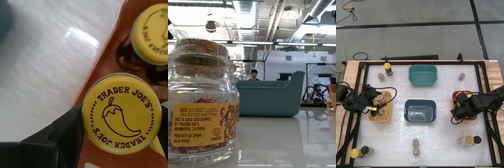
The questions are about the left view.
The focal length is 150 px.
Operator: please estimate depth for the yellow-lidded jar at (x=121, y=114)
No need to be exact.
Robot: Roughly 8 centimeters.
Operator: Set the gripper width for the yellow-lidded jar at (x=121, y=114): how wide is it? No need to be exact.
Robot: The yellow-lidded jar at (x=121, y=114): about 5 centimeters.
